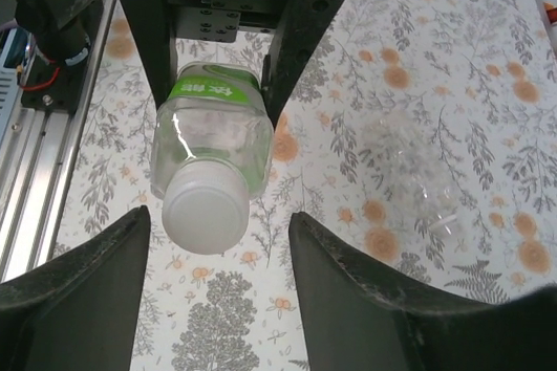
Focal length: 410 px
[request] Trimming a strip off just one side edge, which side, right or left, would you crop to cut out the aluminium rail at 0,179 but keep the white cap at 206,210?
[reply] left
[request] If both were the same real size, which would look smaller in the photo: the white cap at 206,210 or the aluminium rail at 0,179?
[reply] the aluminium rail
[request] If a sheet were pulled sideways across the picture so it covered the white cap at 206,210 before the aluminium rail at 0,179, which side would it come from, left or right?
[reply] right
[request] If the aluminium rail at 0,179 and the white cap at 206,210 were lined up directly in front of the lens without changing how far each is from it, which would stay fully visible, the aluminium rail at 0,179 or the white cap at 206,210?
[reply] the white cap
